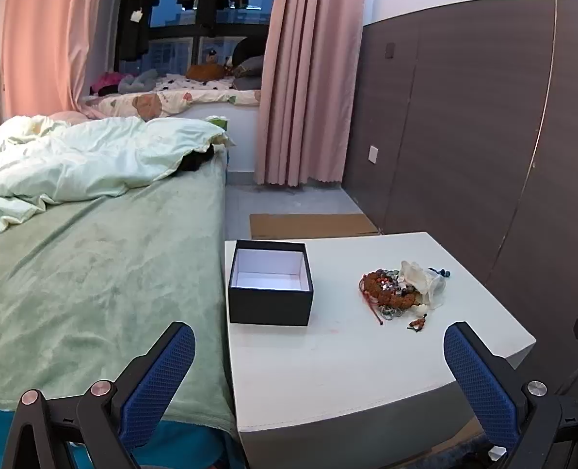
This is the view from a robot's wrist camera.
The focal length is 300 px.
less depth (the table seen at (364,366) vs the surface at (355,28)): the table seen at (364,366)
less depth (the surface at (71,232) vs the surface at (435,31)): the surface at (71,232)
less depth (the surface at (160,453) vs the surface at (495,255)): the surface at (160,453)
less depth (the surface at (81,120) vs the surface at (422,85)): the surface at (422,85)
